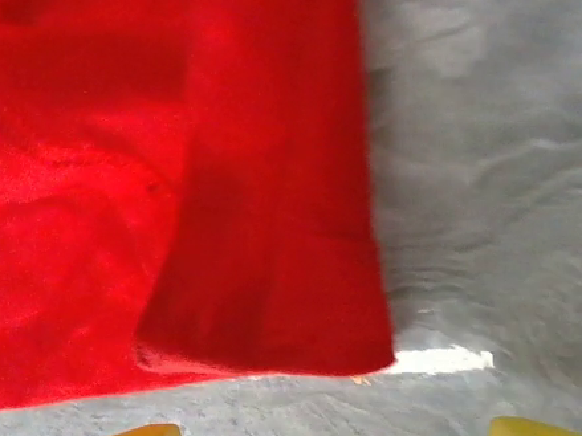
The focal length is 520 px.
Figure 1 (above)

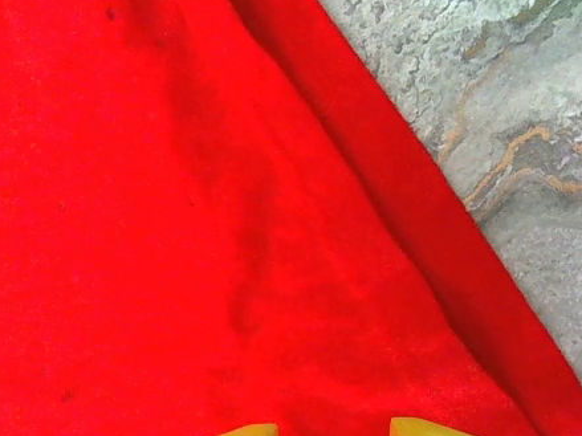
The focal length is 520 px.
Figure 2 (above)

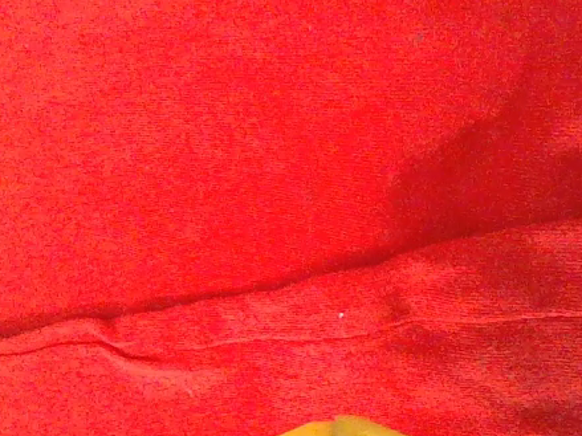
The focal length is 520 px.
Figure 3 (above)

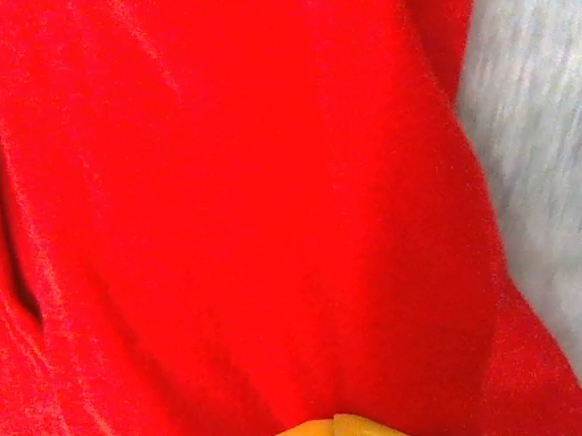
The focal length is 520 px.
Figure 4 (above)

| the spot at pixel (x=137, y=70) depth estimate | 10.3cm. |
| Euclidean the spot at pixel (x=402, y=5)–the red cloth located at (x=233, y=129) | 3.4cm. |
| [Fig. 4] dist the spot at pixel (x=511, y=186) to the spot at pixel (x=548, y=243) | 1.0cm. |
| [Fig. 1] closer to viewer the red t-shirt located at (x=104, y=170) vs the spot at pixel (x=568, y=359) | The spot at pixel (x=568, y=359). |
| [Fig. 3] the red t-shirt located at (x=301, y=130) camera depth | 11.7cm. |
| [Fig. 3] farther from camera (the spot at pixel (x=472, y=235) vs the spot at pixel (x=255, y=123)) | The spot at pixel (x=255, y=123). |
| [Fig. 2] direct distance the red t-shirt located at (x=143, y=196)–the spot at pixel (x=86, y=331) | 5.1cm. |
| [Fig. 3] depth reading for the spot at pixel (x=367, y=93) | 10.8cm. |
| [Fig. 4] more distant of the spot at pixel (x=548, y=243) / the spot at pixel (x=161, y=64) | The spot at pixel (x=161, y=64). |
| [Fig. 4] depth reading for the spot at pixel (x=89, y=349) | 10.8cm. |
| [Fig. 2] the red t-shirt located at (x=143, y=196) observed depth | 17.0cm. |
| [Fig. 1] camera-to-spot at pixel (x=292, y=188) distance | 9.7cm. |
